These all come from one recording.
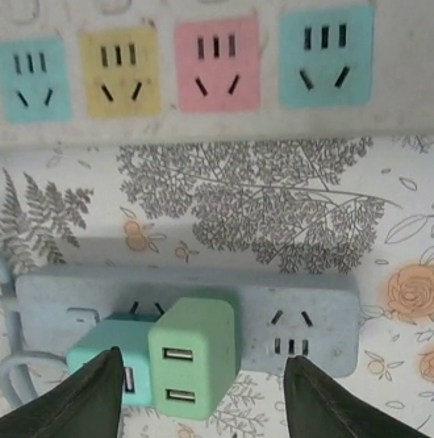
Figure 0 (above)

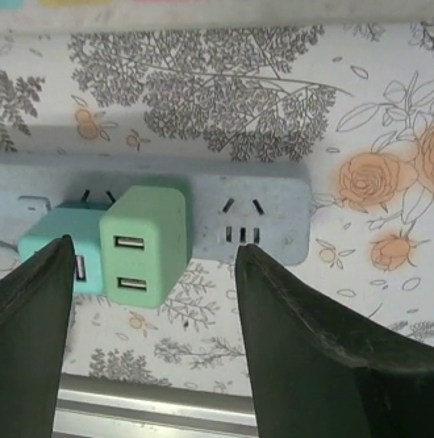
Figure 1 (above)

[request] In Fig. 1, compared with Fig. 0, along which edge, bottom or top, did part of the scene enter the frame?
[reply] bottom
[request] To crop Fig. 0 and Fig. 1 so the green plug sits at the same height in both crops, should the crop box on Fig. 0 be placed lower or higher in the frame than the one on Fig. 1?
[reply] lower
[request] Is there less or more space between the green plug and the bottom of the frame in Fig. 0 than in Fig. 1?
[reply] less
